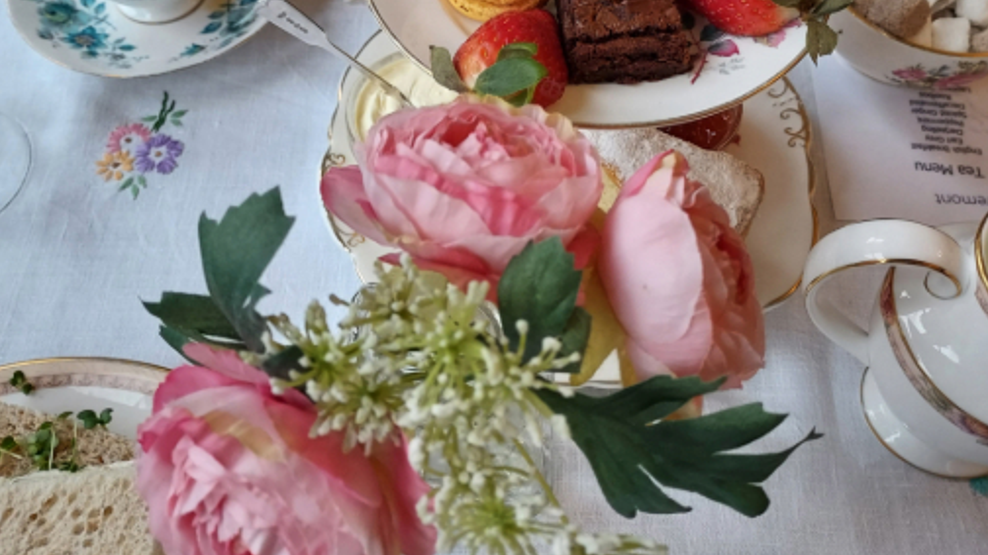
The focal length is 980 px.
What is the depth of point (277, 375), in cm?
19.9
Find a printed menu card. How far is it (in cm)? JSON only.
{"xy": [932, 144], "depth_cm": 41.8}
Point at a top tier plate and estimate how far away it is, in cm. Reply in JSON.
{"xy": [610, 100], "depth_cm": 32.3}
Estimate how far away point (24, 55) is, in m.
0.44
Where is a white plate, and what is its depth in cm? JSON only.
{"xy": [755, 148], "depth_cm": 40.5}
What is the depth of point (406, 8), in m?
0.34
